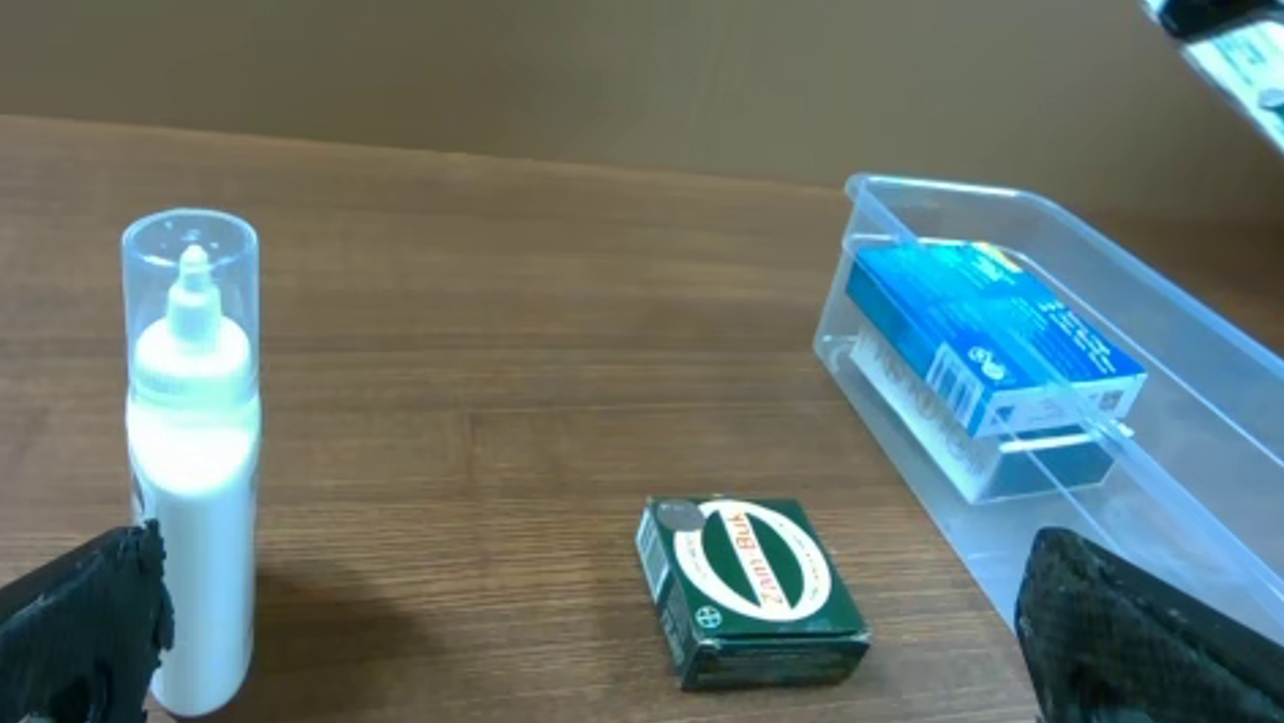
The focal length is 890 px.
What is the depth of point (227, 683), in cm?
24.6
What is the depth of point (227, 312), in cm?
19.9
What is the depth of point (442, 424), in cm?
37.6
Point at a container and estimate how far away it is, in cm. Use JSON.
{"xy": [1260, 500], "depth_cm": 36.7}
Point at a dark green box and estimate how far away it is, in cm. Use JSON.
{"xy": [756, 612], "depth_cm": 28.6}
